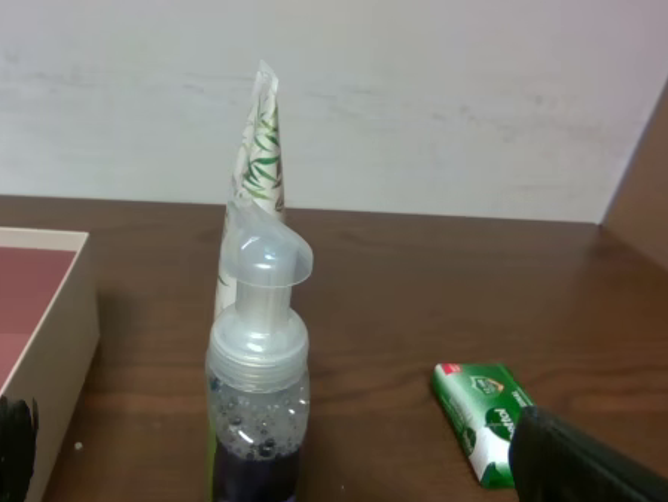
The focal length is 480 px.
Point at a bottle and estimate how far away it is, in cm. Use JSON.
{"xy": [256, 356], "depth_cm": 18.4}
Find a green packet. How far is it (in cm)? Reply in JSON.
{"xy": [481, 395], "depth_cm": 31.7}
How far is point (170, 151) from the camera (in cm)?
57.3
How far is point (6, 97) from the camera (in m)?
0.53
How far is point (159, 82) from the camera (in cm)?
53.1
